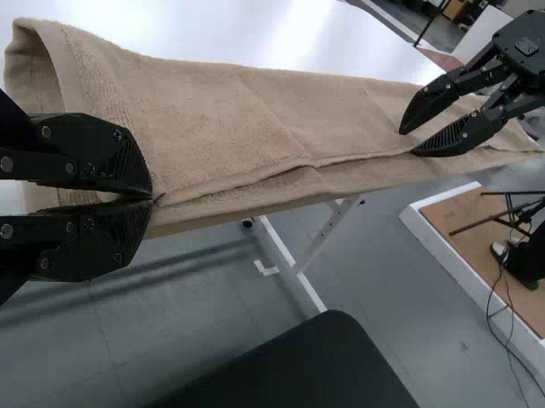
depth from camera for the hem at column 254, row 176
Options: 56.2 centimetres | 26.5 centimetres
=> 26.5 centimetres
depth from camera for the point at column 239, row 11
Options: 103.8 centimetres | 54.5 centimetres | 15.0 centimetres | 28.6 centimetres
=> 54.5 centimetres
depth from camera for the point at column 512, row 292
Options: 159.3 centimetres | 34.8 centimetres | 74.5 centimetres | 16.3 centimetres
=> 159.3 centimetres
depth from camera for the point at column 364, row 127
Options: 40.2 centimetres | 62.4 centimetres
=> 40.2 centimetres
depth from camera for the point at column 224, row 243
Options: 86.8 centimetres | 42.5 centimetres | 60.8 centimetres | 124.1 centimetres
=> 124.1 centimetres
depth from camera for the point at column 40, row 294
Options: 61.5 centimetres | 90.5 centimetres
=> 90.5 centimetres
